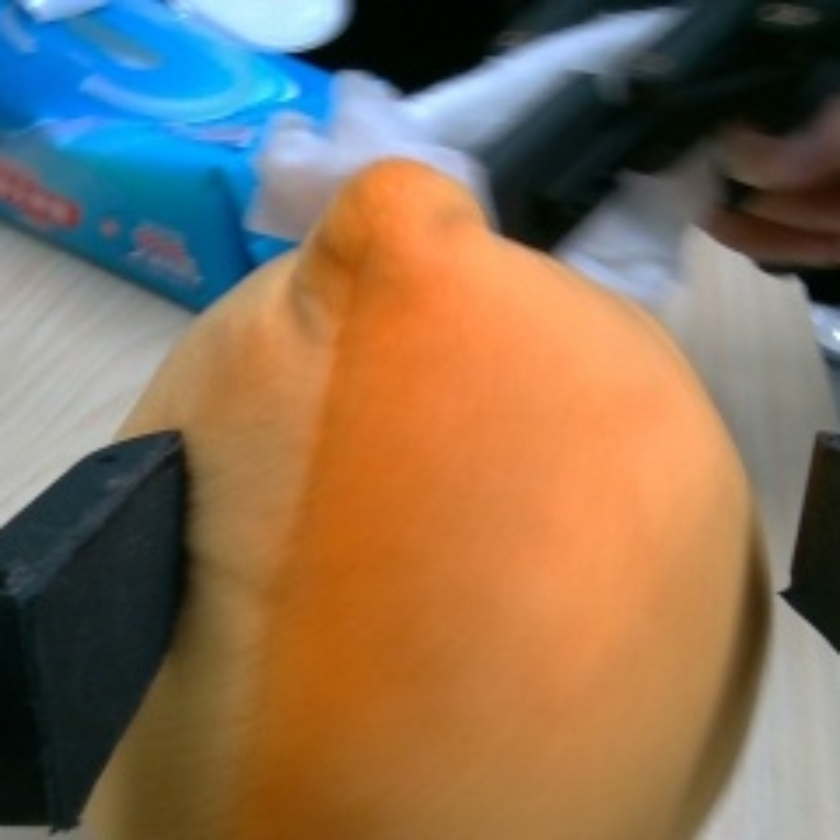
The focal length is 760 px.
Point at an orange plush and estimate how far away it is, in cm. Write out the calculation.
Pixel: (467, 663)
Edge pixels: (194, 500), (750, 500)
Size in the image = 750 - 194 = 556 px
True size ≈ 6.9 cm
Depth = focal length × true size / size in the image = 760 × 6.9 / 556 = 9.4 cm
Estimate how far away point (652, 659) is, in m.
0.08
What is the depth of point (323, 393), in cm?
8.3
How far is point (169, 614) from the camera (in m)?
0.09
